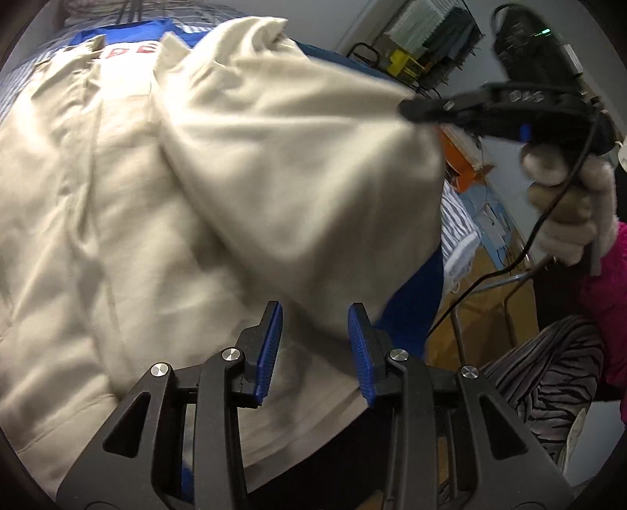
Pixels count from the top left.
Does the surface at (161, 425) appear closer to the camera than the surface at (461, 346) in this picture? yes
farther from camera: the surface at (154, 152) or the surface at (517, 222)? surface at (517, 222)
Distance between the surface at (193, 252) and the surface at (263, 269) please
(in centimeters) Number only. 4.4
